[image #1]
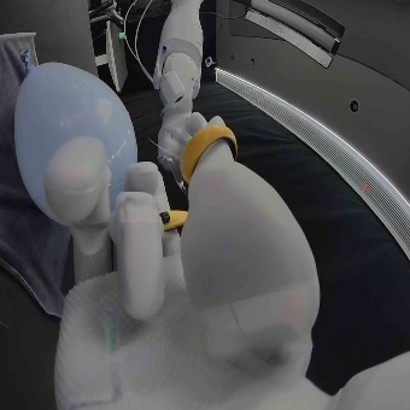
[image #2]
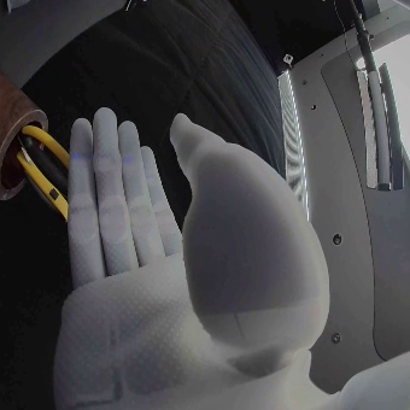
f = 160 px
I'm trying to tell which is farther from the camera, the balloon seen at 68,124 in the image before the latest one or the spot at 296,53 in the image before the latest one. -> The spot at 296,53 in the image before the latest one
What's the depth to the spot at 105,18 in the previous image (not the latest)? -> 89.7 centimetres
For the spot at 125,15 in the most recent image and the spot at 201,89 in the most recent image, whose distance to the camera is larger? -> The spot at 201,89 in the most recent image
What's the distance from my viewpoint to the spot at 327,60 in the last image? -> 156.1 centimetres
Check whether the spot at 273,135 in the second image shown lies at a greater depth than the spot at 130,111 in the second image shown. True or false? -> True
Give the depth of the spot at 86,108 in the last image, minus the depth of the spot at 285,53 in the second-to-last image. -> -81.4 centimetres
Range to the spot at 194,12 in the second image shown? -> 93.3 centimetres
